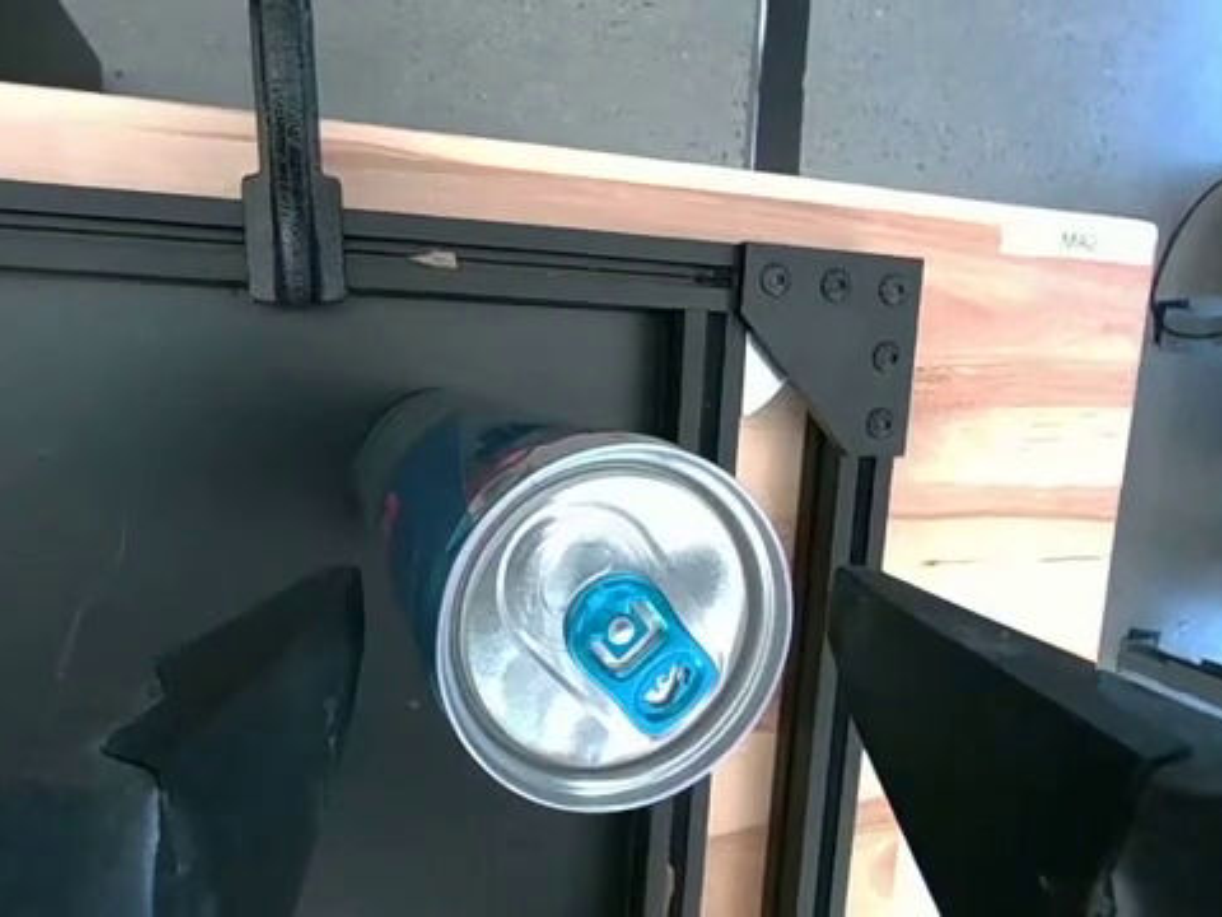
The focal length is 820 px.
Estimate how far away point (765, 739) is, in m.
0.273
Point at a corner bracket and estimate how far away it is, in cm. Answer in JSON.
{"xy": [831, 355], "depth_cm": 23.6}
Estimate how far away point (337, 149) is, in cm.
21.5
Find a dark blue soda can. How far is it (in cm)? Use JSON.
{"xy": [579, 604], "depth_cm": 10.7}
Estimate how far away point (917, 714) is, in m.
0.084
